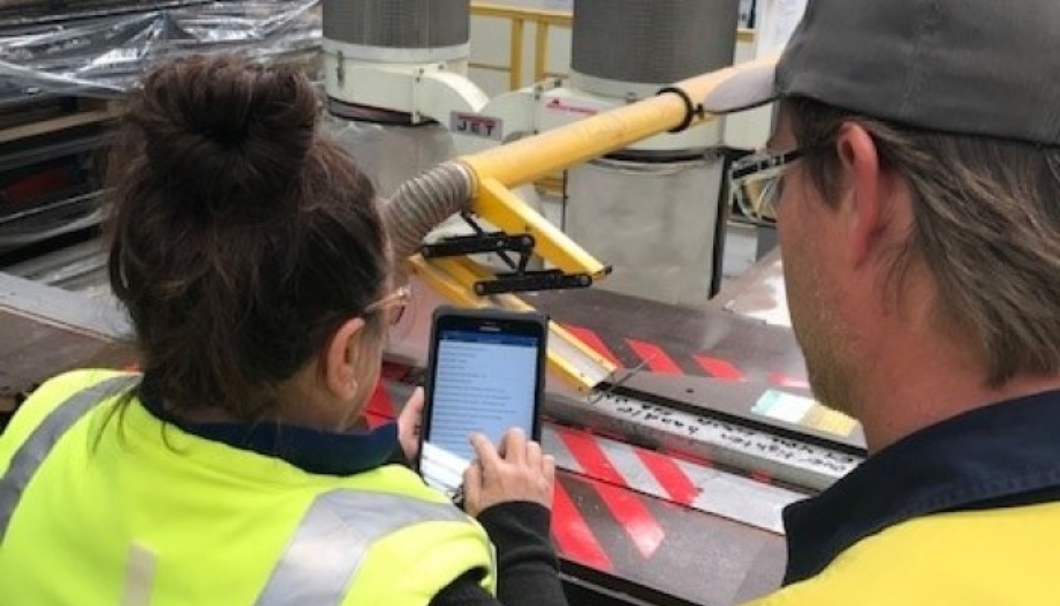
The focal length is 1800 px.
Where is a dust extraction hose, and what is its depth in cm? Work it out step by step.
Location: (426, 205)
Opposite edges: (391, 240), (467, 167)
Span in the image = √((467 - 391)² + (240 - 167)²) = 105 px
Real span ≈ 11.2 cm
Depth = focal length · real span / span in the image = 1800 · 11.2 / 105 = 192.0 cm
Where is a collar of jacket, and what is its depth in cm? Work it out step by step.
Location: (294, 441)
Opposite edges: (146, 408), (391, 456)
Span in the image = √((391 - 146)² + (456 - 408)²) = 250 px
Real span ≈ 18.5 cm
Depth = focal length · real span / span in the image = 1800 · 18.5 / 250 = 133.2 cm
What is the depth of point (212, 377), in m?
1.33
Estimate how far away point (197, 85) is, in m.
1.32
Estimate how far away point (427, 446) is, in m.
1.74
